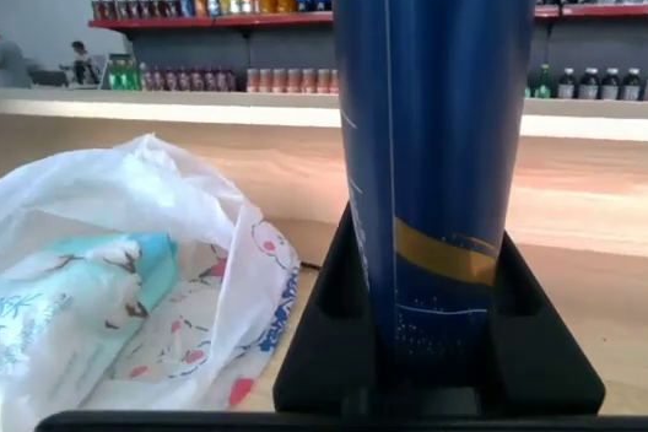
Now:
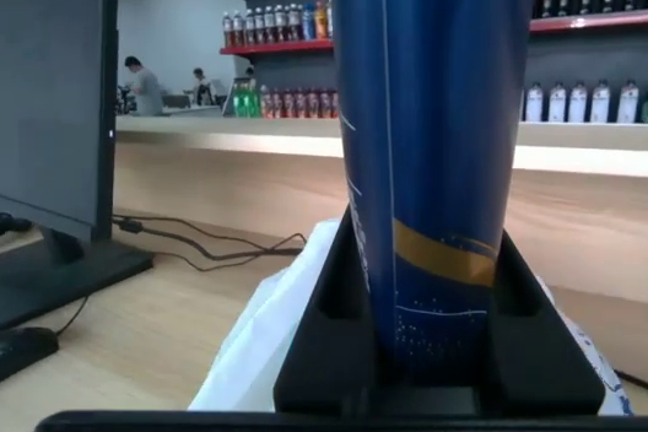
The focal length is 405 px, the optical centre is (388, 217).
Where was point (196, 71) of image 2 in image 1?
[76, 45]
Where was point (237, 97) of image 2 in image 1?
[113, 75]
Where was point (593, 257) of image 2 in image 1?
[332, 191]
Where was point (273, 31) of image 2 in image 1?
[148, 5]
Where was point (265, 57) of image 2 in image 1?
[142, 32]
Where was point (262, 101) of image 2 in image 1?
[142, 79]
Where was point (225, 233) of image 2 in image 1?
hidden
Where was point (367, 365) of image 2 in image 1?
on the gripper
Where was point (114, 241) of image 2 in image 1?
out of view
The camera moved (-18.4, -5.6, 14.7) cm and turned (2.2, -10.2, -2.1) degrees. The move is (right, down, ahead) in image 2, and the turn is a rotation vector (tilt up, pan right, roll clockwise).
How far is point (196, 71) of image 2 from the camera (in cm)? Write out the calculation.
Same point in image 1: (76, 45)
Lens distortion: small
Corrected for the turn = (76, 45) rotated by (-2.2, 10.2, 2.1) degrees = (187, 71)
Parallax in x = 187 - 196 = -9 px, too small to triangulate
Estimated depth ≈ 328.6 cm
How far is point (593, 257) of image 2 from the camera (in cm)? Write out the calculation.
Same point in image 1: (332, 191)
Lens distortion: small
Corrected for the turn = (332, 191) rotated by (-2.2, 10.2, 2.1) degrees = (405, 206)
Parallax in x = 405 - 593 = -188 px
Pixels from centre = 405 - 388 = 17 px
Depth = (focal length * move right - pixels from centre * move ahead) / parallax = (405 * (-18.4) - 17 * 14.7) / (-188) = (-7452 - 249.9) / (-188) = -7701.9 / (-188) = 41.0 cm
